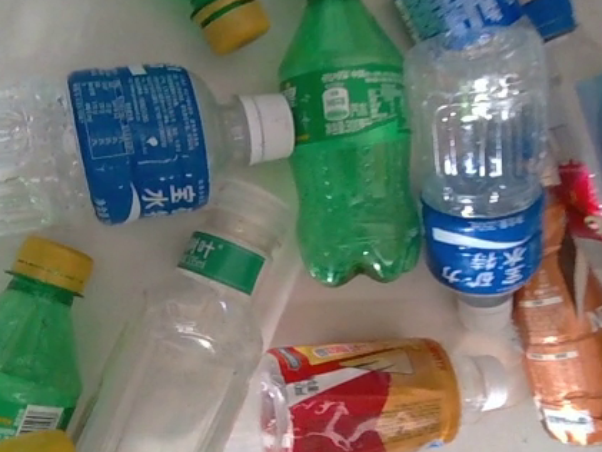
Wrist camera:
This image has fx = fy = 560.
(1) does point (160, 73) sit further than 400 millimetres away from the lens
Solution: no
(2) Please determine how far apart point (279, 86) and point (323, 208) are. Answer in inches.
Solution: roughly 2.5 inches
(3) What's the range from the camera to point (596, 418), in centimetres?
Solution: Depth: 29.2 centimetres.
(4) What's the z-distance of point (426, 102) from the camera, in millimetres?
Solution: It's about 247 millimetres away.
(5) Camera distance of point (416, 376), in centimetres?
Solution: About 26.7 centimetres.
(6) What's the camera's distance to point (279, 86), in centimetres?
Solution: Close to 27.2 centimetres.
